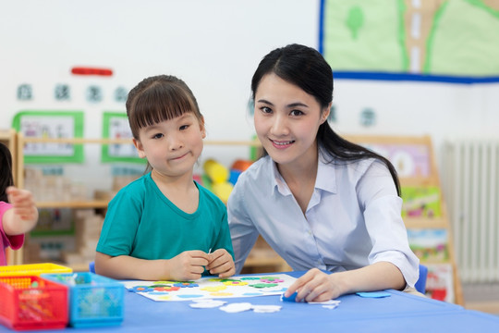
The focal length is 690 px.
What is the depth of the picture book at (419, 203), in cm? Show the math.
Edge pixels: (402, 202), (442, 202)
Physical size ≈ 24.3 cm
Size in the image = 442 - 402 = 40 px
Distance = focal length * physical size / size in the image = 690 * 24.3 / 40 = 419.2 cm
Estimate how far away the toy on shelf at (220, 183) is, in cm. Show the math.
Edge pixels: (209, 159), (226, 203)
Physical size ≈ 25.6 cm
Size in the image = sqrt((226 - 209)^2 + (203 - 159)^2) = 47 px
Distance = focal length * physical size / size in the image = 690 * 25.6 / 47 = 375.8 cm
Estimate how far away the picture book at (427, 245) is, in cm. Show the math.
Edge pixels: (409, 243), (448, 243)
Physical size ≈ 23.8 cm
Size in the image = 448 - 409 = 39 px
Distance = focal length * physical size / size in the image = 690 * 23.8 / 39 = 421.1 cm
